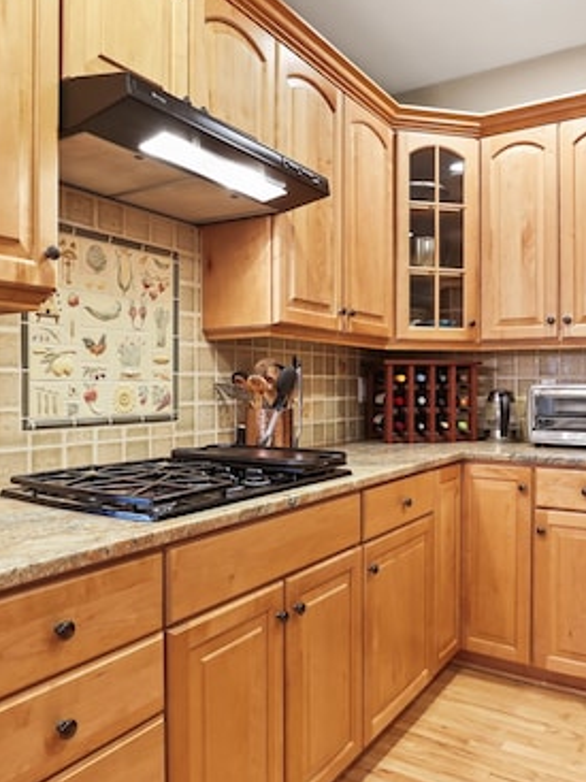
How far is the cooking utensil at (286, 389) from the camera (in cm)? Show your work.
Edges: (291, 365), (280, 408)
Physical span ~ 15.3 cm
Span in the image = sqrt((291 - 280)**2 + (408 - 365)**2) = 44 px
Focal length ~ 640 px
Distance from the camera = focal length * physical span / span in the image = 640 * 15.3 / 44 = 222.5 cm
